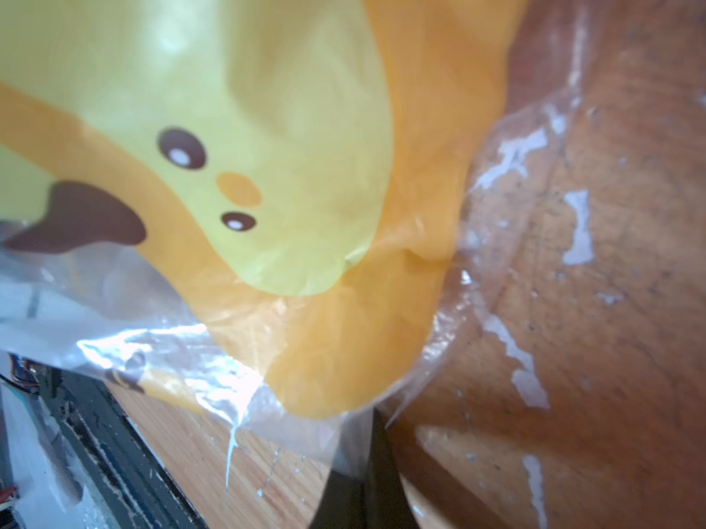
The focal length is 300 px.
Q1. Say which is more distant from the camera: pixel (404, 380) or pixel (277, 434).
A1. pixel (277, 434)

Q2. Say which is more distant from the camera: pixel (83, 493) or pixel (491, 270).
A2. pixel (83, 493)

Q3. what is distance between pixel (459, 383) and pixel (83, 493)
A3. about 36.8 centimeters

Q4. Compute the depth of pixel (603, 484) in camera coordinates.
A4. about 6.9 centimeters

